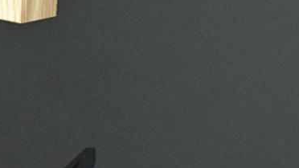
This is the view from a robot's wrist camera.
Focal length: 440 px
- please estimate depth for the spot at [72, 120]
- about 41.8 centimetres
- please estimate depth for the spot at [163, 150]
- about 39.6 centimetres
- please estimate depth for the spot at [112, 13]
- about 37.8 centimetres
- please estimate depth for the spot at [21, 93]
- about 42.8 centimetres
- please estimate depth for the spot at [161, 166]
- about 40.1 centimetres
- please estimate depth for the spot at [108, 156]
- about 41.6 centimetres
